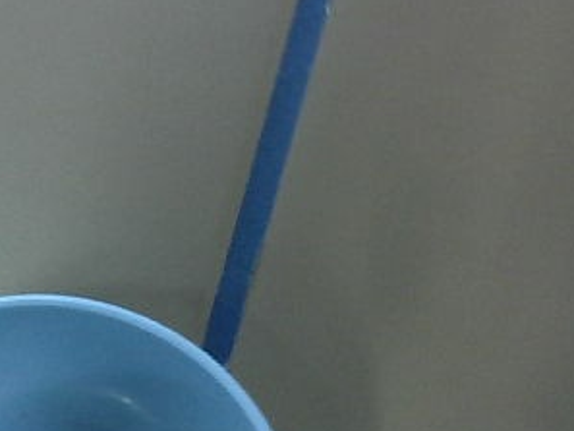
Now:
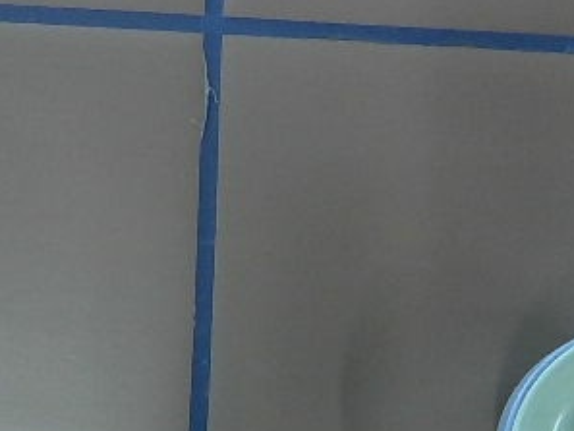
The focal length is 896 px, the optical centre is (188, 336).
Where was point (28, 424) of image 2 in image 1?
out of view
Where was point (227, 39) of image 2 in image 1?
out of view
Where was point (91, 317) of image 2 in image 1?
out of view
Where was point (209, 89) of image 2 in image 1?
out of view
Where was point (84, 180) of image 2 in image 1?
out of view
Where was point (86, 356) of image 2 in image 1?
out of view
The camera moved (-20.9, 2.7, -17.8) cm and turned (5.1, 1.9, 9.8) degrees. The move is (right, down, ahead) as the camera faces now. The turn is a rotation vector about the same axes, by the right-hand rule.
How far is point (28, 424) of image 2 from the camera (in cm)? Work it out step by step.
In image 1: out of view, so can't triangulate
Depth by eye ≈ 48.0 cm
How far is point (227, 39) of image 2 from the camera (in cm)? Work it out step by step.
In image 1: out of view, so can't triangulate
Depth by eye ≈ 48.7 cm
